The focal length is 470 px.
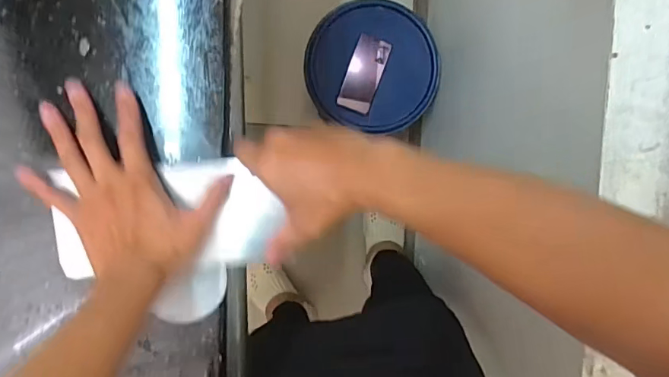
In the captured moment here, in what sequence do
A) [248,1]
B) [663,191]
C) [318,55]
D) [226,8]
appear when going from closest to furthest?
[226,8]
[663,191]
[318,55]
[248,1]

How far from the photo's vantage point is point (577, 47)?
534mm

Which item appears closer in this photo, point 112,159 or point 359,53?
point 112,159

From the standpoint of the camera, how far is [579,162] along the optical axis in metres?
0.52

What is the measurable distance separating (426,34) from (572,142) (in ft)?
1.91

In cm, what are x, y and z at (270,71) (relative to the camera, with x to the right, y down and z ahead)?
(-18.0, -32.8, 132.0)

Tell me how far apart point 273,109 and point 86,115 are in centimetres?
95.3

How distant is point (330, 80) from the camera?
101.2 cm

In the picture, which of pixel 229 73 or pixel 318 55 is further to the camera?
pixel 318 55

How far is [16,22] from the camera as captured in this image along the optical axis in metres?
0.41

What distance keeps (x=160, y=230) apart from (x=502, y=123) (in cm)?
52.6

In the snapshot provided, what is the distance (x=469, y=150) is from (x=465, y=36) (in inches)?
9.16

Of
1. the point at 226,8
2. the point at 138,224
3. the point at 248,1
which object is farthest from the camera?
the point at 248,1

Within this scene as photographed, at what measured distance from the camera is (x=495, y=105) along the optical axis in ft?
2.41

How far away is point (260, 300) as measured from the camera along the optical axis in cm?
125.3

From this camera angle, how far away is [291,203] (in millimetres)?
388

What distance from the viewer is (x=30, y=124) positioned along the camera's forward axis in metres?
0.41

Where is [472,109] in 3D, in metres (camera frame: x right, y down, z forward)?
(0.246, -0.140, 0.838)

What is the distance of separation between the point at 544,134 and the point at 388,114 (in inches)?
18.68

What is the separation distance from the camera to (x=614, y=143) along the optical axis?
19.29 inches

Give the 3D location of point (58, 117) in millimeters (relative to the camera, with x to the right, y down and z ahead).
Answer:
(-239, -62, 408)

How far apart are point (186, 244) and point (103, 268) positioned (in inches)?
2.65

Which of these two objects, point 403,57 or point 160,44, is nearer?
point 160,44
